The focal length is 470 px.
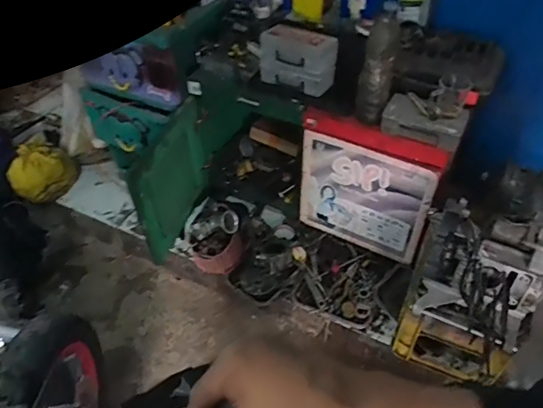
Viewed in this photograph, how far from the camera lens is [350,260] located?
1500mm

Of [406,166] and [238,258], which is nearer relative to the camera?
[406,166]

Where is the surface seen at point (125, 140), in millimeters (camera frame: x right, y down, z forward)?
(-491, -213, 1565)

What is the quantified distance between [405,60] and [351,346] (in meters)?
0.835

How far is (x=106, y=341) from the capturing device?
1.533 meters

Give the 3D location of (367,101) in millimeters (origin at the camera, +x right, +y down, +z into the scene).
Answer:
(239, -254, 1155)

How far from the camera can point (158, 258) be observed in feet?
4.758

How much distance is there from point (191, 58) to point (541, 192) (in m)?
1.030

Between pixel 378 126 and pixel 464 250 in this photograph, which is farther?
pixel 378 126

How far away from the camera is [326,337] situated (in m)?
1.446

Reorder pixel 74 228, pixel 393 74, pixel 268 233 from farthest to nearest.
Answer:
pixel 74 228, pixel 268 233, pixel 393 74

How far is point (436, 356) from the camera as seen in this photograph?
4.364 feet

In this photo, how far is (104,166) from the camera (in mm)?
1781

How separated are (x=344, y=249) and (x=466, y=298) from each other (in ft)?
1.914

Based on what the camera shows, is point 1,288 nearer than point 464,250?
No

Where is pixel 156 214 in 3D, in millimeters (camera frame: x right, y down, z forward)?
(-341, 31, 1384)

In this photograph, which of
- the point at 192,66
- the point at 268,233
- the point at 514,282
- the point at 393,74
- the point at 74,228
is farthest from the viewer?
the point at 74,228

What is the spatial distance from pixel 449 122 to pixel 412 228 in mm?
358

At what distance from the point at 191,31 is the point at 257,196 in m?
0.621

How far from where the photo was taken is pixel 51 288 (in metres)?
1.675

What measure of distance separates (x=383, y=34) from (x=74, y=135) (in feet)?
3.928

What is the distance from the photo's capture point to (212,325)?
151.8 centimetres

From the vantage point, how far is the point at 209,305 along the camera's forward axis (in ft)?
5.131
